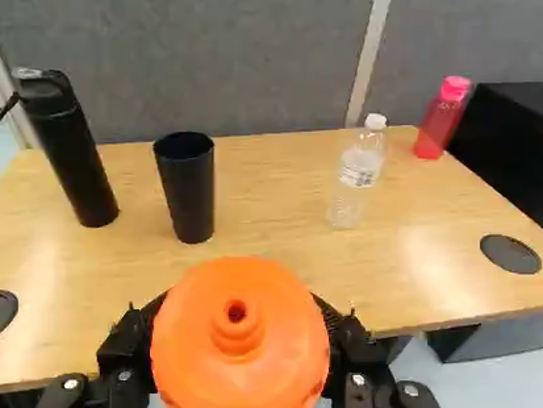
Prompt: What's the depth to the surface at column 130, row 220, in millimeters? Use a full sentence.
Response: Measured from the camera, the surface at column 130, row 220 is 569 mm away.

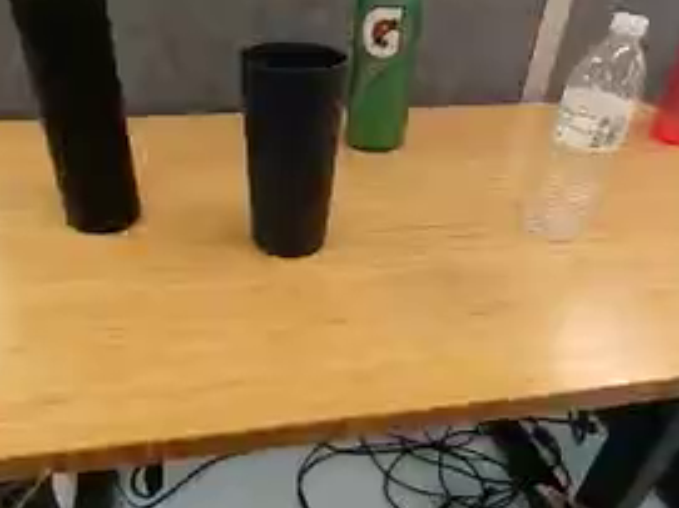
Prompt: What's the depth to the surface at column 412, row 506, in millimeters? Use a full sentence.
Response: Measured from the camera, the surface at column 412, row 506 is 1140 mm away.

